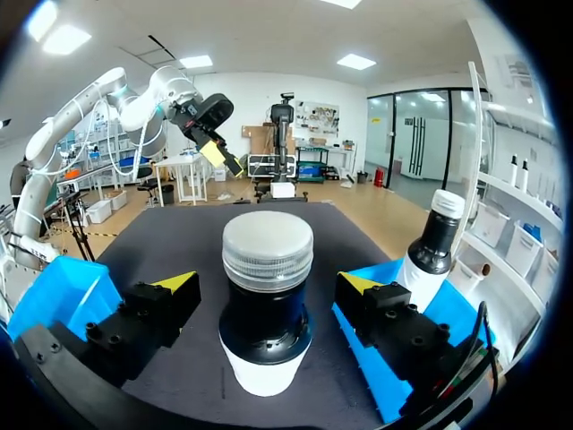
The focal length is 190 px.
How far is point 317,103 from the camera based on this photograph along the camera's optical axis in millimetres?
3996

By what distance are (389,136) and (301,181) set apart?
2431 mm

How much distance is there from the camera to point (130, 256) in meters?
0.32

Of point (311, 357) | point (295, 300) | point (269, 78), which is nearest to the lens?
point (295, 300)

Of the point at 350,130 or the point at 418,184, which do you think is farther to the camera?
the point at 350,130

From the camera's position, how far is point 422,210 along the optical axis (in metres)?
2.69

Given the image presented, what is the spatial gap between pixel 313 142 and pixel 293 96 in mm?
2210

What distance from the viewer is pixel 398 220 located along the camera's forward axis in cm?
228.5

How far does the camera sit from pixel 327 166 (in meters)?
4.26

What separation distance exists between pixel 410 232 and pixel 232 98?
4.23m

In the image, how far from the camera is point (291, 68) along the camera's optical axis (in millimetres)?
3345

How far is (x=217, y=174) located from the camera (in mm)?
3901

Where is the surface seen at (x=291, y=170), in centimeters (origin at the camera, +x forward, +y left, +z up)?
(361.9, -30.3, 75.2)

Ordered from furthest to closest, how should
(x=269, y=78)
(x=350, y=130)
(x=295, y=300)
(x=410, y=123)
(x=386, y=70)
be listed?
(x=350, y=130) → (x=269, y=78) → (x=410, y=123) → (x=386, y=70) → (x=295, y=300)

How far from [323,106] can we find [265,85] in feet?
4.88

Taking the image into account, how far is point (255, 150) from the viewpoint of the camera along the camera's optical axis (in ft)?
12.56

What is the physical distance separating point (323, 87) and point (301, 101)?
741 millimetres

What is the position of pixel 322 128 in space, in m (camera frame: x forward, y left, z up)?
(4.242, -1.149, 1.980)

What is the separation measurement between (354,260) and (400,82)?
4.64m

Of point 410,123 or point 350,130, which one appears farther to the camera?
point 350,130

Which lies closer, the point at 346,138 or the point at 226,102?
the point at 226,102

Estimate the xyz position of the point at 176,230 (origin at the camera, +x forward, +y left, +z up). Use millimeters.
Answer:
(449, 260, -56)

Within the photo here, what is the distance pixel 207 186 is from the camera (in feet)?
11.46
